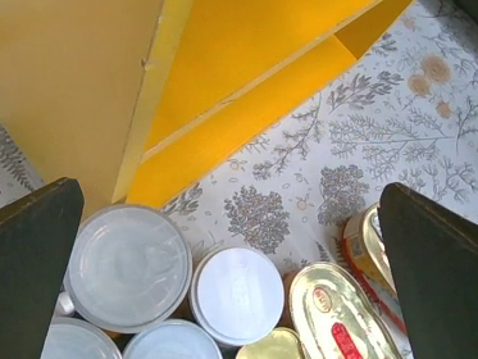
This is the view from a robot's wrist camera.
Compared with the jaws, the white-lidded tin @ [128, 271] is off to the left.
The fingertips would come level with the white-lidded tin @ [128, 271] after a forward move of 2.9 centimeters.
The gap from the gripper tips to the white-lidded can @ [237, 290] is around 20.9 centimeters.
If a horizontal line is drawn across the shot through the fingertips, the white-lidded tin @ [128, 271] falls below it.
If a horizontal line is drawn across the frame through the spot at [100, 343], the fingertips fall above it.
